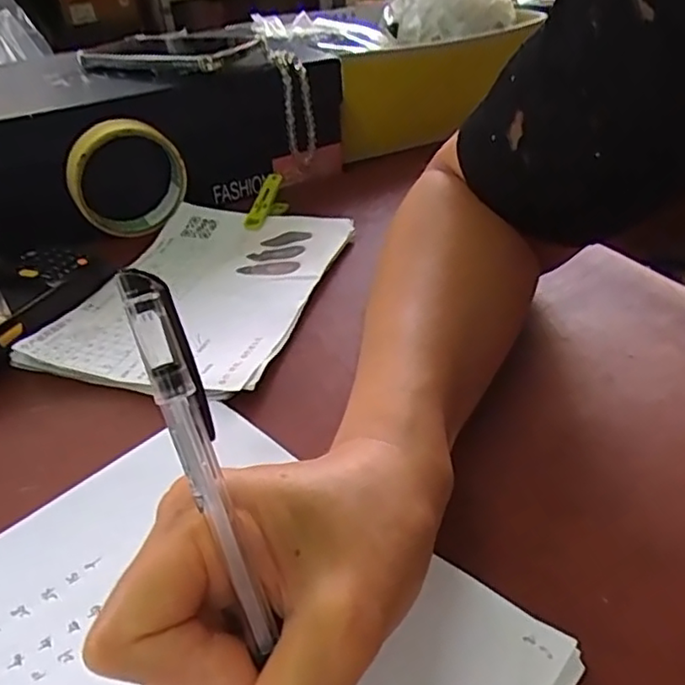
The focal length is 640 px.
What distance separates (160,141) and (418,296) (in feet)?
0.96

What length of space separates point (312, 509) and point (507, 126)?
0.22 meters

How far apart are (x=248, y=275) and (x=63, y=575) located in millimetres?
242

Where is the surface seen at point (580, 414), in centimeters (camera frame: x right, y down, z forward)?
(11.9, 3.6, 31.6)

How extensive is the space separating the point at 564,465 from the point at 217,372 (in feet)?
0.61

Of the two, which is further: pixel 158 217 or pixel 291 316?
pixel 158 217

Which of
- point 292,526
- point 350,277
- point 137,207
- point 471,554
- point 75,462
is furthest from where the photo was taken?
point 137,207

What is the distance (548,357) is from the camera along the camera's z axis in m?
0.35

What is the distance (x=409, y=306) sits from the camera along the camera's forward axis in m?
0.30

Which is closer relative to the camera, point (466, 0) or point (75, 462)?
point (75, 462)

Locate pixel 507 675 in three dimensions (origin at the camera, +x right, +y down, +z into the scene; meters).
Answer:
(0.056, 0.112, 0.210)

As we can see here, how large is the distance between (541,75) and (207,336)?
0.748ft

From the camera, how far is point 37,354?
372mm

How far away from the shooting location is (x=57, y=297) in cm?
41.4

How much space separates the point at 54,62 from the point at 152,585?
55.5cm

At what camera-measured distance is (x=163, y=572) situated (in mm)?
162

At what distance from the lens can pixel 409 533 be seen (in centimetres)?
19.7

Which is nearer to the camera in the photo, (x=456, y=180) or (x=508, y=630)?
(x=508, y=630)

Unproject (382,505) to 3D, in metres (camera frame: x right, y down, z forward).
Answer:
(0.013, 0.052, 0.199)

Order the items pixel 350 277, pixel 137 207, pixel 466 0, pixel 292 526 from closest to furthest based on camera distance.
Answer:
pixel 292 526 → pixel 350 277 → pixel 137 207 → pixel 466 0

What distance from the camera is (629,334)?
364 millimetres

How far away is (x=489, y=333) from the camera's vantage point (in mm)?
318

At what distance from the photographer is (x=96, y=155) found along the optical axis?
0.47 m
